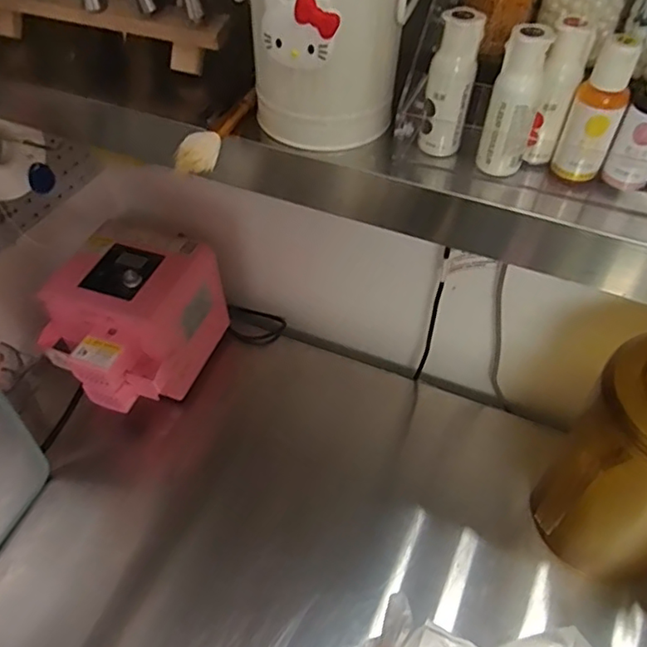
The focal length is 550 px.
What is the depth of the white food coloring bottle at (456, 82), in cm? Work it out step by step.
Opposite edges: (468, 6), (432, 157)
Actual size ≈ 8.6 cm
Apparent size = √((468 − 432)² + (157 − 6)²) = 155 px
Depth = focal length × actual size ÷ apparent size = 550 × 8.6 ÷ 155 = 30.5 cm
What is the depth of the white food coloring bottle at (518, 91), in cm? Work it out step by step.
Opposite edges: (534, 23), (495, 176)
Actual size ≈ 8.4 cm
Apparent size = √((534 − 495)² + (176 − 23)²) = 158 px
Depth = focal length × actual size ÷ apparent size = 550 × 8.4 ÷ 158 = 29.2 cm
